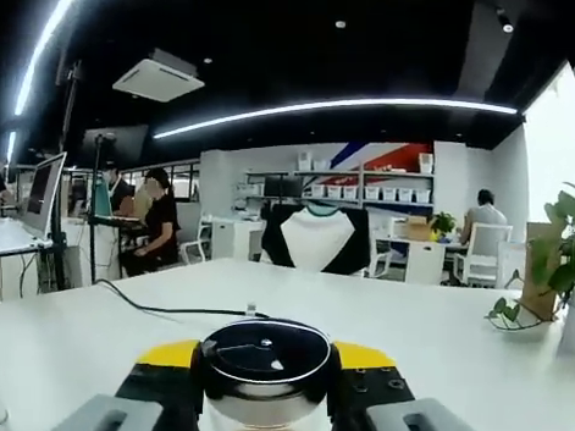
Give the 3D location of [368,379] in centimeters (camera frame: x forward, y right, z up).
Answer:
(7.1, 2.9, -5.4)

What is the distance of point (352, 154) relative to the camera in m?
5.11

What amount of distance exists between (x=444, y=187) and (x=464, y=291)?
4156mm

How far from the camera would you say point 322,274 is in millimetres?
923

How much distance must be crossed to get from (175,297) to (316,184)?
4871 mm

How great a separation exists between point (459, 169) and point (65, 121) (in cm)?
525.1

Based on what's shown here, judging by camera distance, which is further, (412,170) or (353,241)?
(412,170)

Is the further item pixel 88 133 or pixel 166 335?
pixel 88 133

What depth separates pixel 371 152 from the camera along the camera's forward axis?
193.72 inches

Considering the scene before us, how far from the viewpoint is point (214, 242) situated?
3448mm

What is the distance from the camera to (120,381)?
0.22 meters

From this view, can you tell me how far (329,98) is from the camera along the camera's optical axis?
3804mm

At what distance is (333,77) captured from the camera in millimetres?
3159

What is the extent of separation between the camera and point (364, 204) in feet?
15.60

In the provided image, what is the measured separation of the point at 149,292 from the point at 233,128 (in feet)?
17.10

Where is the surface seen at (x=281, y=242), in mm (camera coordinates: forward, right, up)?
(1119, -26, -117)

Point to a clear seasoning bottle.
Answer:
[265, 425]

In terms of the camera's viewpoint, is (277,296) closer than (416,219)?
Yes
